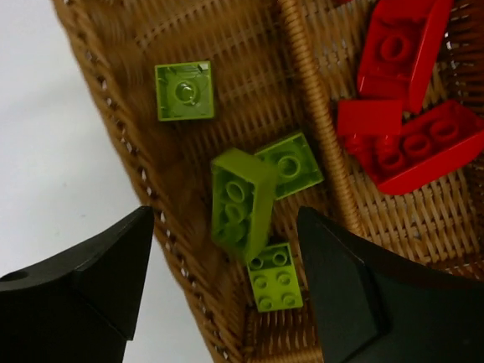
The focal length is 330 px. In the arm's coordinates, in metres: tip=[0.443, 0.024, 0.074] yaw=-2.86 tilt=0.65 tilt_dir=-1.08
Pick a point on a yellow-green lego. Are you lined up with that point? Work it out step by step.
Yellow-green lego: pixel (271, 271)
Spot straight below the gripper: (235, 189)
Offset right in the image ≈ 0.022 m
Offset up in the image ≈ -0.065 m
Image right, in the arm's axes = (cos(yaw), sin(yaw)) = (cos(-2.86), sin(-2.86)) = (-0.961, -0.278)
Image up, in the arm's axes = (-sin(yaw), cos(yaw)) = (0.278, -0.961)
Move = offset right * image right + offset up * image up = 0.022 * (-0.961, -0.278) + (-0.065) * (0.278, -0.961) = (-0.039, 0.056) m
New position = tip + move = (0.443, 0.024) + (-0.039, 0.056) = (0.404, 0.080) m
Length of the move = sqrt((-0.039)^2 + 0.056^2) = 0.068 m
Lined up (within 0.02 m)? 0.068 >= 0.02, so no
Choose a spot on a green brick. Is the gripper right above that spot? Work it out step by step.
Green brick: pixel (184, 86)
Spot straight below the gripper: (235, 189)
Offset right in the image ≈ -0.032 m
Offset up in the image ≈ 0.056 m
Image right, in the arm's axes = (cos(yaw), sin(yaw)) = (cos(-2.86), sin(-2.86)) = (-0.961, -0.278)
Image up, in the arm's axes = (-sin(yaw), cos(yaw)) = (0.278, -0.961)
Move = offset right * image right + offset up * image up = -0.032 * (-0.961, -0.278) + 0.056 * (0.278, -0.961) = (0.046, -0.045) m
New position = tip + move = (0.443, 0.024) + (0.046, -0.045) = (0.489, -0.021) m
Length of the move = sqrt(0.046^2 + (-0.045)^2) = 0.064 m
Lined up (within 0.02 m)? 0.064 >= 0.02, so no
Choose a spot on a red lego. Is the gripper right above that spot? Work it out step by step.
Red lego: pixel (409, 19)
Spot straight below the gripper: (235, 189)
Offset right in the image ≈ 0.087 m
Offset up in the image ≈ 0.089 m
Image right, in the arm's axes = (cos(yaw), sin(yaw)) = (cos(-2.86), sin(-2.86)) = (-0.961, -0.278)
Image up, in the arm's axes = (-sin(yaw), cos(yaw)) = (0.278, -0.961)
Move = offset right * image right + offset up * image up = 0.087 * (-0.961, -0.278) + 0.089 * (0.278, -0.961) = (-0.059, -0.110) m
New position = tip + move = (0.443, 0.024) + (-0.059, -0.110) = (0.384, -0.086) m
Length of the move = sqrt((-0.059)^2 + (-0.110)^2) = 0.125 m
Lined up (within 0.02 m)? 0.125 >= 0.02, so no
